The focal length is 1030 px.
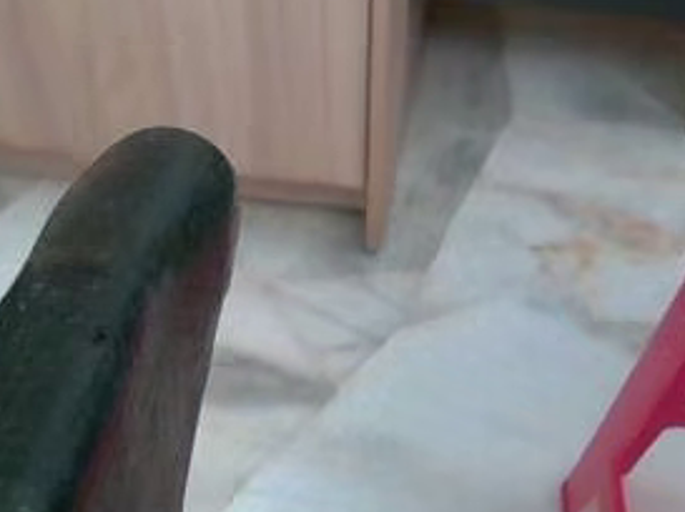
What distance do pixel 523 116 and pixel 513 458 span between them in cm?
48.1

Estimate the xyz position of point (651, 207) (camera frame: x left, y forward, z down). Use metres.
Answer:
(-0.350, 1.137, -0.056)

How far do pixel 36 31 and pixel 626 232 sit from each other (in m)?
0.642

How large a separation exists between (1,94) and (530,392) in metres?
0.582

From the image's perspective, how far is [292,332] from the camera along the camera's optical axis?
1.011m

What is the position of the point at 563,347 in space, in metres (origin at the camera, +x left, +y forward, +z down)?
(-0.217, 1.000, 0.088)

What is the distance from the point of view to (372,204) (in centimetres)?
102.3

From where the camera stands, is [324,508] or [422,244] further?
[422,244]

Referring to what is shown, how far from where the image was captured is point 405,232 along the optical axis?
110.3 centimetres

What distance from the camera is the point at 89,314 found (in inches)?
2.80

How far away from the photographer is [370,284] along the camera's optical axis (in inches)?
41.42

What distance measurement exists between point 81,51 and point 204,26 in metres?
0.127

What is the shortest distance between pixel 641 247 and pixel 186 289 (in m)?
1.060

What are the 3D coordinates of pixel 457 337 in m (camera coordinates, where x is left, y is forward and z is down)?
(-0.114, 1.008, 0.078)

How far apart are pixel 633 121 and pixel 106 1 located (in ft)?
2.183

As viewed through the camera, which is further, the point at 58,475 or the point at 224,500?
the point at 224,500

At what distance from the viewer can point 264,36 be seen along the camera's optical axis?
894mm

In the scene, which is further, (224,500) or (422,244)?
(422,244)

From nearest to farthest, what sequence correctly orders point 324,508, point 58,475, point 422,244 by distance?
point 58,475
point 324,508
point 422,244

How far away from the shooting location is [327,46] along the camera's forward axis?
892mm

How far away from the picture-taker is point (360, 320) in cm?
102.1

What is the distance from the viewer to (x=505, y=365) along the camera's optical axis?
0.985 meters

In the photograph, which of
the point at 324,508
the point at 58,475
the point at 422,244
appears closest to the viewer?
the point at 58,475
